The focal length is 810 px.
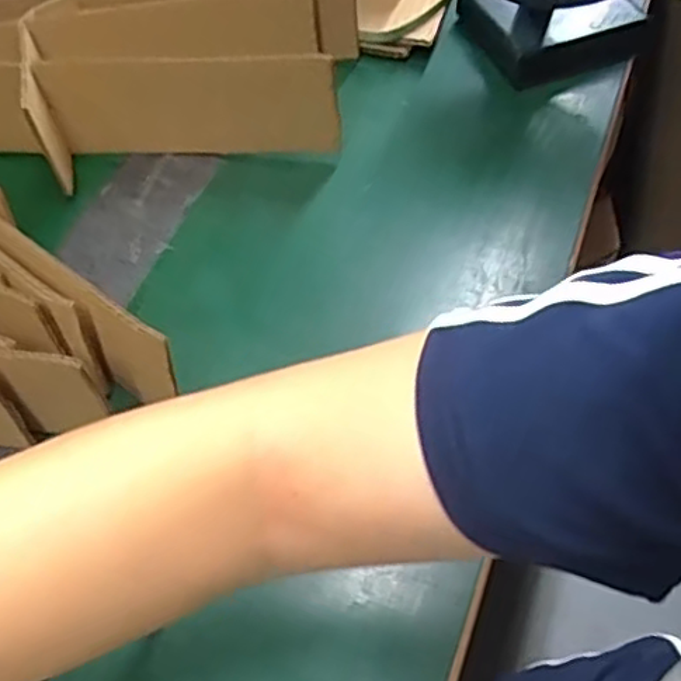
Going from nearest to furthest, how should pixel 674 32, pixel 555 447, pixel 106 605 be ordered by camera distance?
pixel 555 447 < pixel 106 605 < pixel 674 32

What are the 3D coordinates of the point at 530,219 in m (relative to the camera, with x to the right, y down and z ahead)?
(0.139, -0.089, 0.593)

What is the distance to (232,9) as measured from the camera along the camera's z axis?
2.011 feet

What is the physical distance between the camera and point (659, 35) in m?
1.14

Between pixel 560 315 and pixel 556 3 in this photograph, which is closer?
pixel 560 315

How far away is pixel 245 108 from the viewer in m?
0.58

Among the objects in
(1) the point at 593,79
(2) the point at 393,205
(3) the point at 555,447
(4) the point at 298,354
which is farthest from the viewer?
(1) the point at 593,79

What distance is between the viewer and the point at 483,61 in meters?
0.69

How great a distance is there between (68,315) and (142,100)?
0.718ft

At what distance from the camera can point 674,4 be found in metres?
1.10

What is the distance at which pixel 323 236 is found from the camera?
57.7 cm

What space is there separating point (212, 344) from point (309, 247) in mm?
107

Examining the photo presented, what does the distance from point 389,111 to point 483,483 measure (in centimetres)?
47.0

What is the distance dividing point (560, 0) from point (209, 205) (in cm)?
32.5

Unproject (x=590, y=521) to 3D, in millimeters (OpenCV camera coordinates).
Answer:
(71, 51, 231)

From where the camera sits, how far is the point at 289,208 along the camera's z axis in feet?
1.96

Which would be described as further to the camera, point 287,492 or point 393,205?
point 393,205

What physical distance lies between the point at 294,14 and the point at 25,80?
8.19 inches

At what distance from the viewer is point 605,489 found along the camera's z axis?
0.22m

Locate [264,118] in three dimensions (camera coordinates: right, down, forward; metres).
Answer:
(-0.056, -0.164, 0.591)

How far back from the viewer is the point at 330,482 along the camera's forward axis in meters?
0.26

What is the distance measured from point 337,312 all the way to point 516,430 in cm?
30.8

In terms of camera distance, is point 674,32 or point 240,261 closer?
point 240,261
